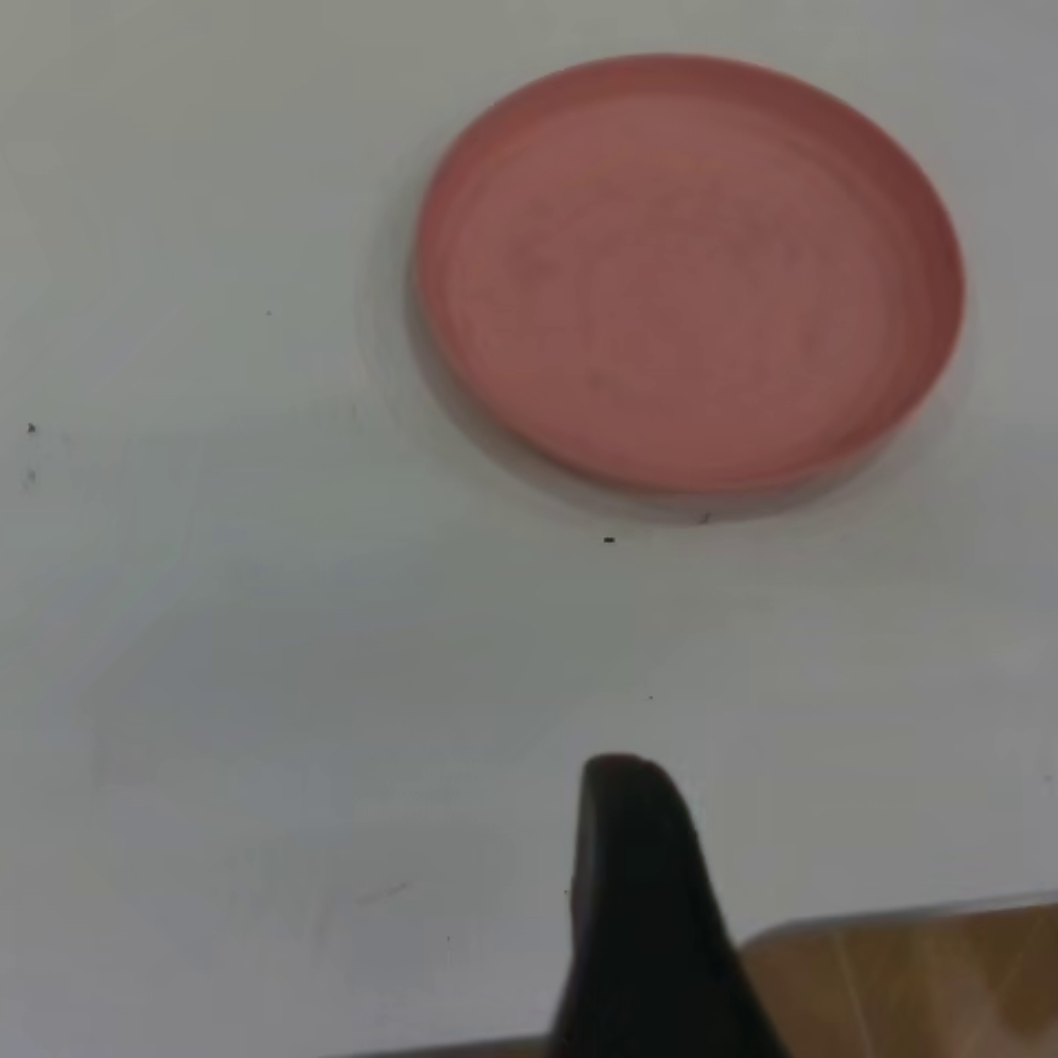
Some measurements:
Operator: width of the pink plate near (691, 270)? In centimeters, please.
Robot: 20.3 centimeters
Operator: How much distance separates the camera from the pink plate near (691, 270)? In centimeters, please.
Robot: Approximately 52.4 centimeters.
